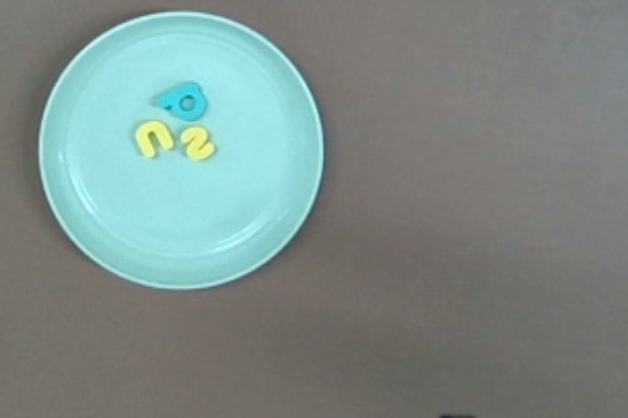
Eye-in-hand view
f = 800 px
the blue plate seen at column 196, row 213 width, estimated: 7.8 inches
